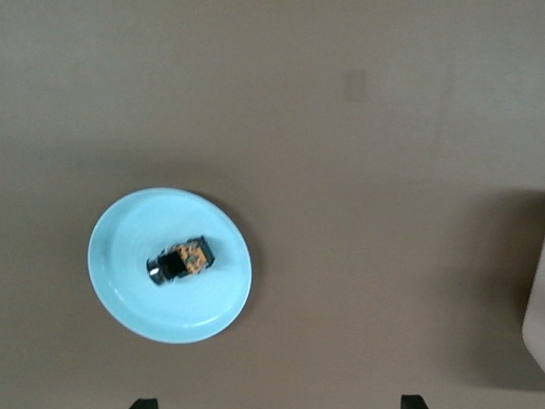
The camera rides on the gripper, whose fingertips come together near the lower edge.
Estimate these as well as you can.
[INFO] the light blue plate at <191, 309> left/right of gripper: left
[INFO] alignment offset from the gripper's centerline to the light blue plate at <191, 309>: left by 5.2 inches; down by 1.5 inches
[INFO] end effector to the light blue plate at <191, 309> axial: 13.0 inches
